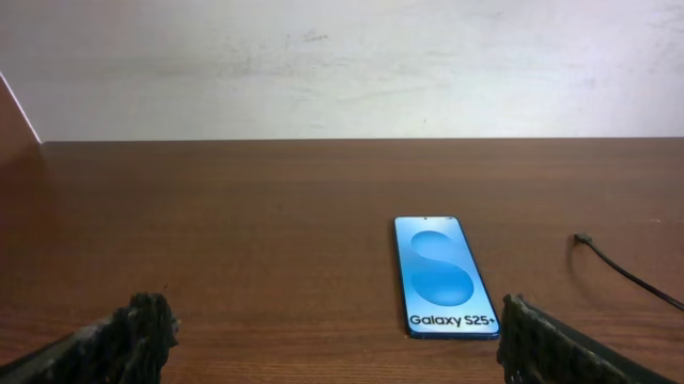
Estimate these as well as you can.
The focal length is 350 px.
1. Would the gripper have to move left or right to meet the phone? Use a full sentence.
Compared with the jaws, the phone is off to the right.
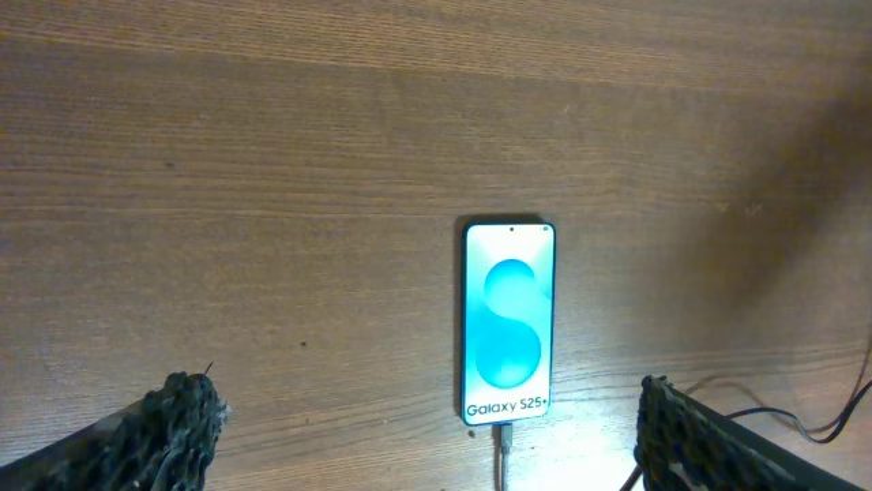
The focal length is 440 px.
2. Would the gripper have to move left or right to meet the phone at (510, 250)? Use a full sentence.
Compared with the jaws, the phone is off to the right.
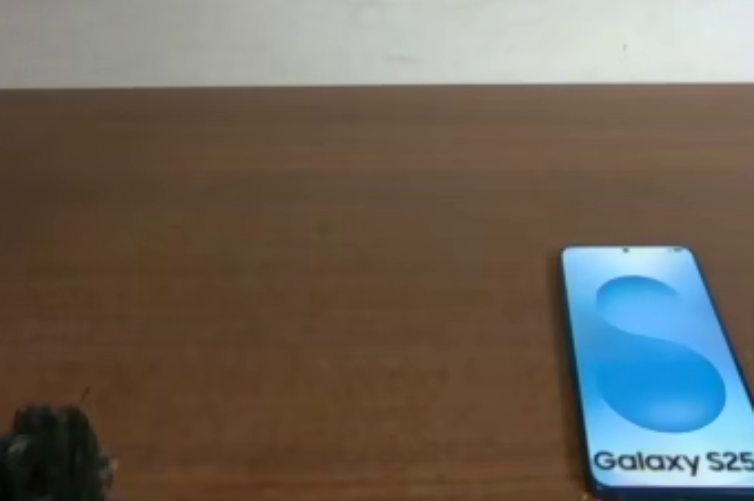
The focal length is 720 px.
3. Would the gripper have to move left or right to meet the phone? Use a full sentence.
Compared with the jaws, the phone is off to the right.
